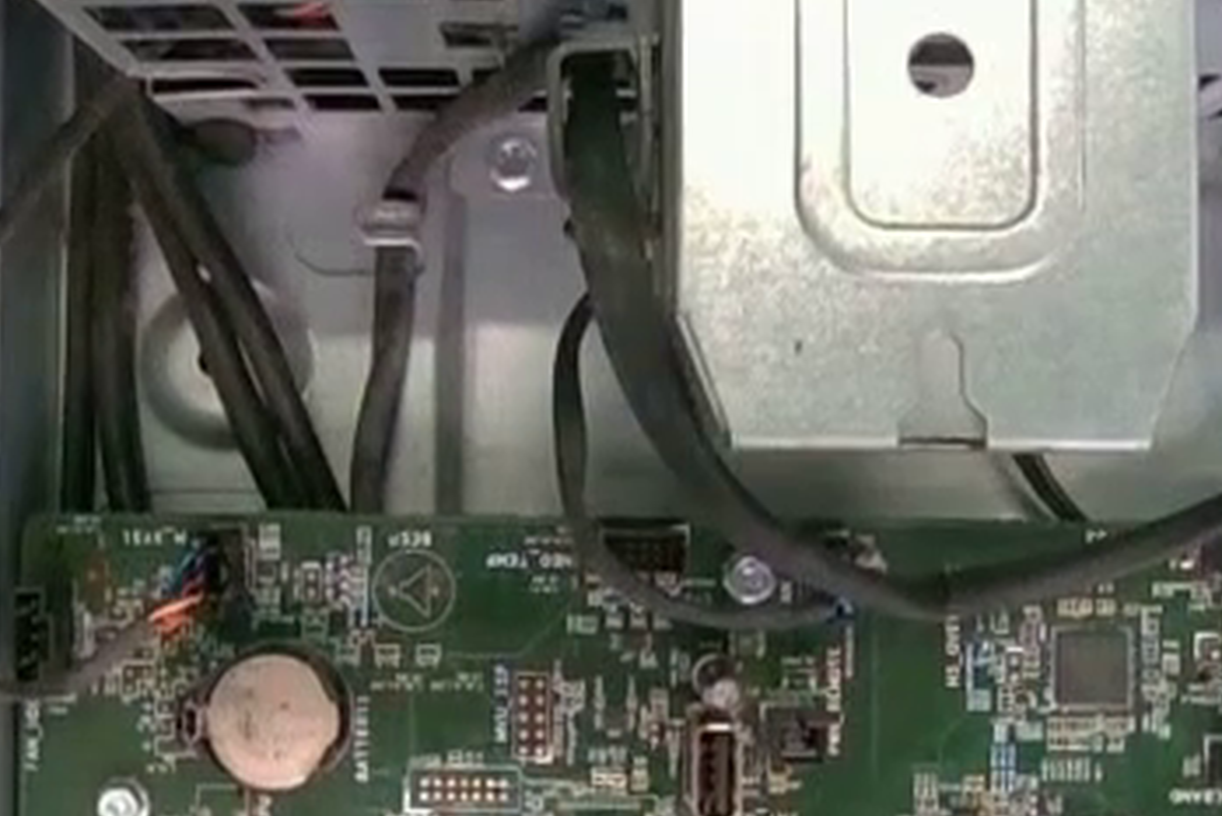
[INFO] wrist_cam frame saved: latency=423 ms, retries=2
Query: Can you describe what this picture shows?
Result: It shows the inside of a metal equipment case, with dark cables running past a silvery metal housing to a green circuit board that carries a round battery, chips and connectors.
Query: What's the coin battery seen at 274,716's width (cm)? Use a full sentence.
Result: From the image, the width of the coin battery seen at 274,716 is estimated at 2.2 centimeters.
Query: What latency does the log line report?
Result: 423 ms
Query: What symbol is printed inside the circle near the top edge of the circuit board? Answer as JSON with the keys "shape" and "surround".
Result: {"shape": "triangle", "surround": "circle"}
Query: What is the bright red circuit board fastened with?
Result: The board is green; screws are visible on it.
